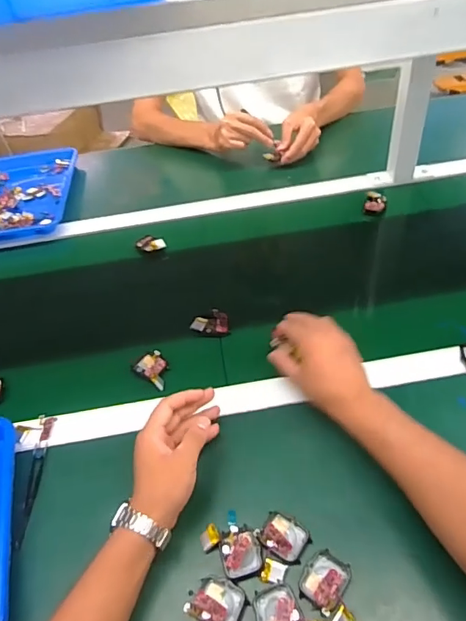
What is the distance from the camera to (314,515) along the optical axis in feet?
1.528

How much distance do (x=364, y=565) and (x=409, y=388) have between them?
0.658ft

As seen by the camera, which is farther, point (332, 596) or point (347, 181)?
point (347, 181)

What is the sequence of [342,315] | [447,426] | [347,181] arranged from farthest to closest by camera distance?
[342,315], [347,181], [447,426]

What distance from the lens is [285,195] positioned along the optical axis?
868 millimetres

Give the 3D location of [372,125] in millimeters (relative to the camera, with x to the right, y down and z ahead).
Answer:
(328, -434, 1083)

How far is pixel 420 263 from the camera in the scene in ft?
3.120

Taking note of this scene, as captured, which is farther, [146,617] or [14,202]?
[14,202]

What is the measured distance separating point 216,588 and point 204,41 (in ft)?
1.507

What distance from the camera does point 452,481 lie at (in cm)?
38.2

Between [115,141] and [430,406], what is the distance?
2.424 metres

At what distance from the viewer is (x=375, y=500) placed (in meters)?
0.455

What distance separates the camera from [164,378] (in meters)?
0.604

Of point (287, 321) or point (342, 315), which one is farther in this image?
point (342, 315)

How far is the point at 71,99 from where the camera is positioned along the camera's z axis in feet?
1.098

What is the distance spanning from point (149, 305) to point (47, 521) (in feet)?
3.604

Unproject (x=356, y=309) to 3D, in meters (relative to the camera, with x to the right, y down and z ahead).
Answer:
(0.333, -0.002, 1.238)

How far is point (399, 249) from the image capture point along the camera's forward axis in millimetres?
969

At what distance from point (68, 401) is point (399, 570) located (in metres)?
0.431

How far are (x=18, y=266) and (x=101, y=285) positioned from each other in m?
0.716

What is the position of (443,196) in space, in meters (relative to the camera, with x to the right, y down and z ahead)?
(0.396, -0.215, 0.863)

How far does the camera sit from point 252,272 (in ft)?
4.288

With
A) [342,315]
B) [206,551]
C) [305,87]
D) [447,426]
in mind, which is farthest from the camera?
[342,315]
